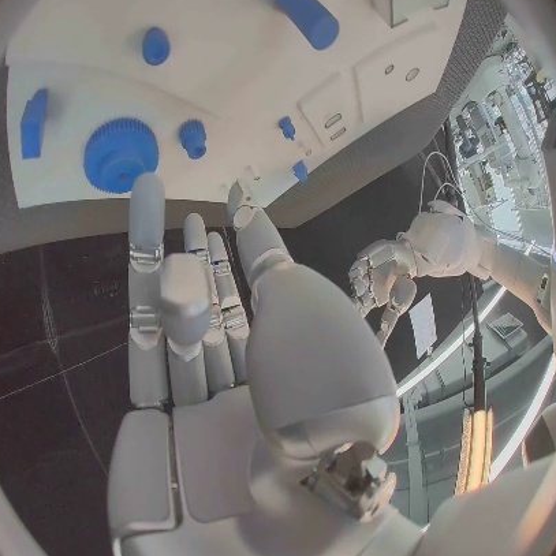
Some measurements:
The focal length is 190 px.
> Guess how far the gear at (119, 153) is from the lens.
Around 83 mm.
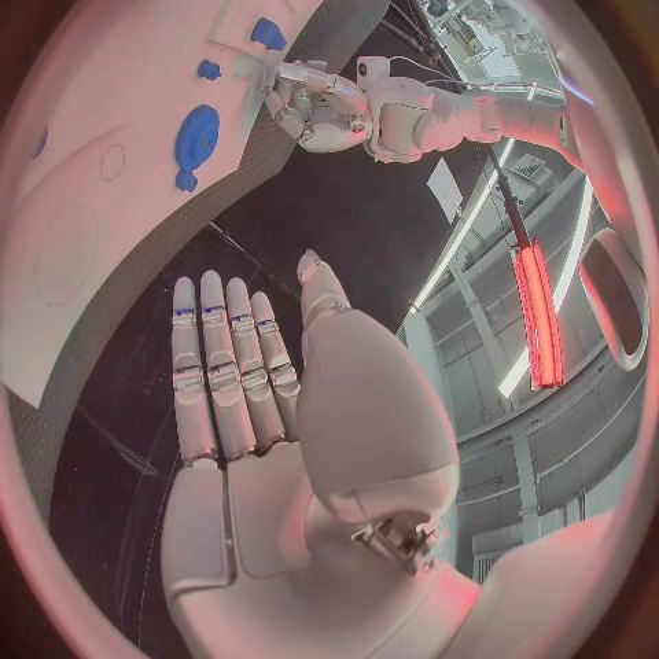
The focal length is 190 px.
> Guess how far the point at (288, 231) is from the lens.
Around 887 mm.
